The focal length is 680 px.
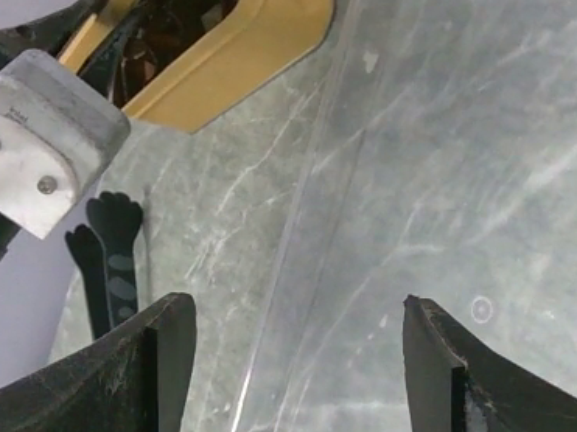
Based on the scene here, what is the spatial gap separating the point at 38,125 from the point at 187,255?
28.5 centimetres

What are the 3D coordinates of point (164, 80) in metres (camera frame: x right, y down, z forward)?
(-0.077, -0.085, 0.428)

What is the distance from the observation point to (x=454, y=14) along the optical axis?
0.308 m

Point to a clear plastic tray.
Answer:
(524, 168)

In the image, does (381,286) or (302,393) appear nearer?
(381,286)

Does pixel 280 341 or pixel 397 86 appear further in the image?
pixel 280 341

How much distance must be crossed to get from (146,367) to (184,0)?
0.358m

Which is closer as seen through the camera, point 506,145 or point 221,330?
point 506,145

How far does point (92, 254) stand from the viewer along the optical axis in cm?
54.9

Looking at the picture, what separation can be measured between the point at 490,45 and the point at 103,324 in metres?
0.364

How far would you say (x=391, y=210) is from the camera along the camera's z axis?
322 millimetres

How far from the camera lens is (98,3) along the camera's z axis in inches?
13.08

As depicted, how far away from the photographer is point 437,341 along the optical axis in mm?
108

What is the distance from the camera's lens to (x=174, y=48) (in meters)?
0.447

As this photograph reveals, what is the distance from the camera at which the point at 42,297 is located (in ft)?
2.283

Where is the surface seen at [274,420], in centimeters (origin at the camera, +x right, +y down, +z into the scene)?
(-0.7, 11.3, 37.2)

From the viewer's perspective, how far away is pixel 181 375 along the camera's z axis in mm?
134

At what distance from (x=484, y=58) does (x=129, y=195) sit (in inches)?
14.69
